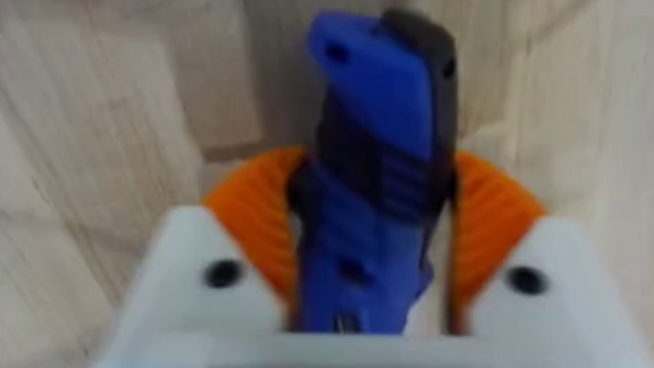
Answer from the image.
[request] What's the distance to point (634,316) from the camera position (cm)? A rough figure will do. Leave out the unit.
[reply] 31
[request] Which one's further back, point (537,193) or the blue screwdriver at (363,159)?
[reply] point (537,193)
[request] Length of the straight line joining the blue screwdriver at (363,159) and point (641,99) (cm)? A rough figure will do. Leave out the unit.
[reply] 15
